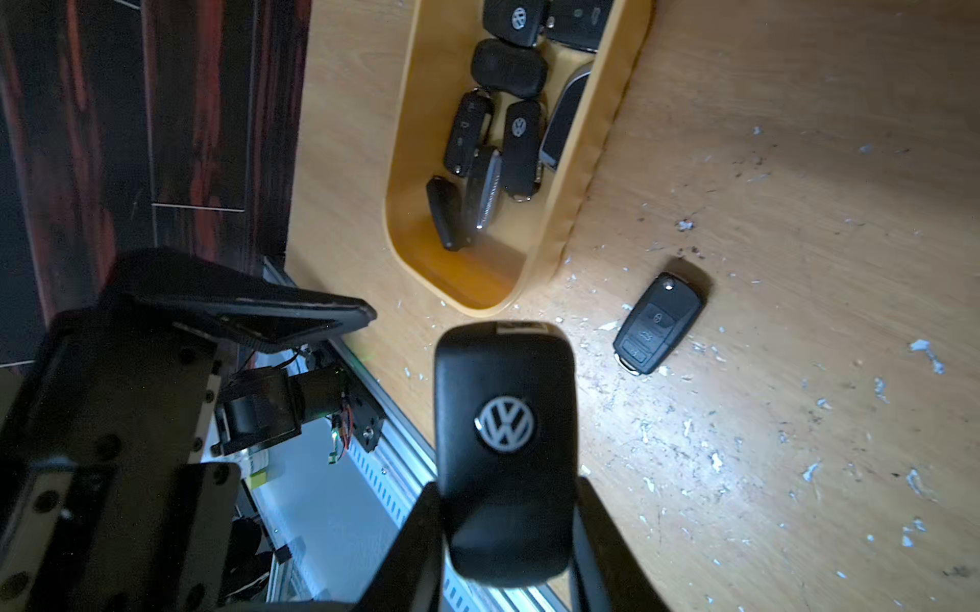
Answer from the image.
To fit around the black VW car key at 503,424, the fingers should spread three centimetres.
The estimated depth of the black VW car key at 503,424 from the camera is eight centimetres.
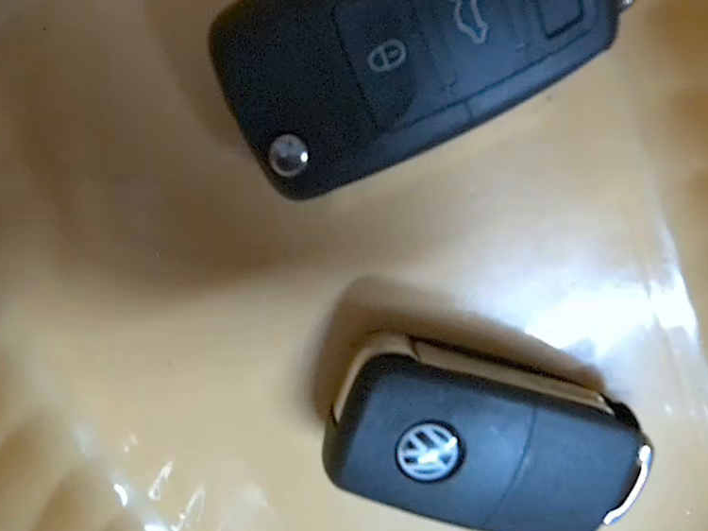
To fit around the VW key at 478,450, the fingers should spread three centimetres.
The estimated depth of the button key at 419,25 from the camera is ten centimetres.
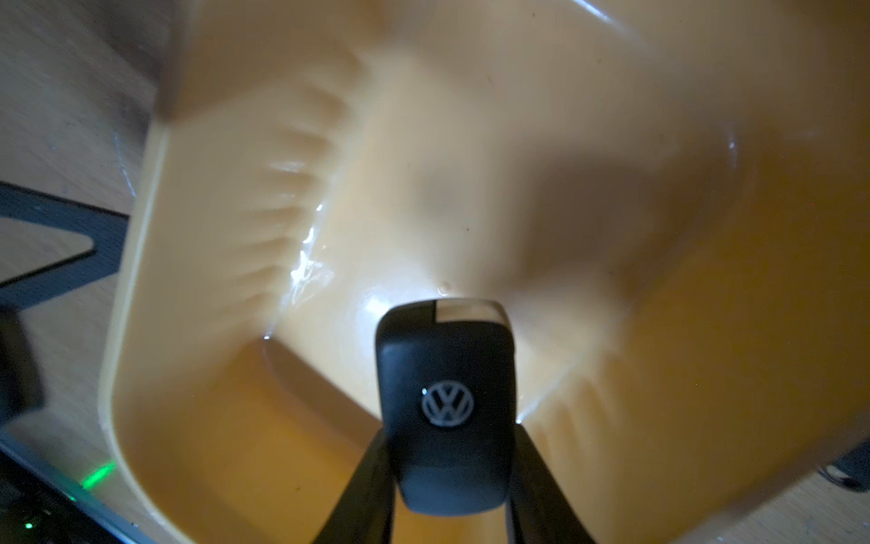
To fit around the black car key at 447,415, the fingers should spread three centimetres.
The estimated depth of the black car key at 447,415 from the camera is seven centimetres.
